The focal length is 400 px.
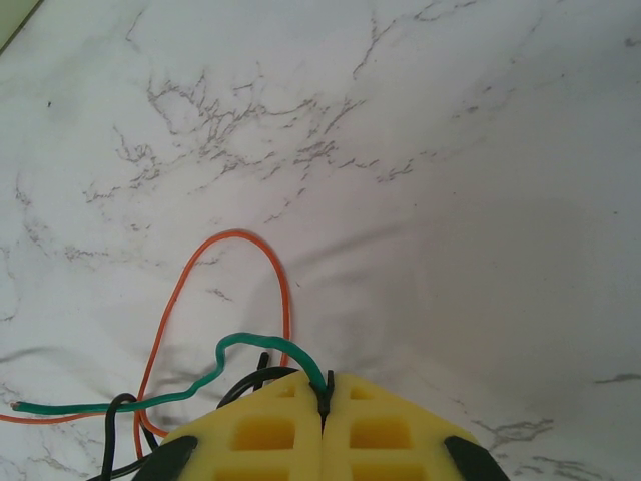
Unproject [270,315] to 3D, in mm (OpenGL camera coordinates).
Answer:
(-16, -23, -129)

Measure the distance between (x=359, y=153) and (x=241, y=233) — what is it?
0.048 metres

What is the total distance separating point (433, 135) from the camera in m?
0.106

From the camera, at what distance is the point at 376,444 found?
7.4cm

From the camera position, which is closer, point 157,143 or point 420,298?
point 420,298

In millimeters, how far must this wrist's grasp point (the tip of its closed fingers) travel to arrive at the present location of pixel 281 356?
35

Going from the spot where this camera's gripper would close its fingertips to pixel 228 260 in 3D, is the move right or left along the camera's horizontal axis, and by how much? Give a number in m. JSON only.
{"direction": "left", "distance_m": 0.032}

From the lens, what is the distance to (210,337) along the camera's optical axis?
14.0 cm

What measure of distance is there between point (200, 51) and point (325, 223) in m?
0.081

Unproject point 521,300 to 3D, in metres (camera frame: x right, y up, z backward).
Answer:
(0.049, -0.014, -0.096)

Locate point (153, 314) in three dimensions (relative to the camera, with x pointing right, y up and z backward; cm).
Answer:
(-6.5, -2.7, -15.3)

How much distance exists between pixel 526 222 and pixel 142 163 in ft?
0.451

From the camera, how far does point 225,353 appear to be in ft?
0.450

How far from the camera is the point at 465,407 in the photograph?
0.102 m

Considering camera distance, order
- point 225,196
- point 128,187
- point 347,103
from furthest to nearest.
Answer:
point 128,187 > point 225,196 > point 347,103

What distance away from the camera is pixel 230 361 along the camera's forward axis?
136 millimetres

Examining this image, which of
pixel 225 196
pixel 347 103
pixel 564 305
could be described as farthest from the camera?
pixel 225 196

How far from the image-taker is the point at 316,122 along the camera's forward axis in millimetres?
122

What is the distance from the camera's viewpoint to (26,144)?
0.194 metres

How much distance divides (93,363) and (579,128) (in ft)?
0.635

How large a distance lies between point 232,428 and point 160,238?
0.101 m

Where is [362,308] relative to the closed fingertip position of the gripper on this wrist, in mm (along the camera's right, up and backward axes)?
(12, 17, -22)

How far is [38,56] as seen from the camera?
0.189 meters

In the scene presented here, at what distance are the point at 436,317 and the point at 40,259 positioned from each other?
0.185m

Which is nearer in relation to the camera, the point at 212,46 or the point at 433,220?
the point at 433,220

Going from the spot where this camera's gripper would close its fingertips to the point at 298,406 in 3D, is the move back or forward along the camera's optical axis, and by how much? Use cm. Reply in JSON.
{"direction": "back", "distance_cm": 1.9}
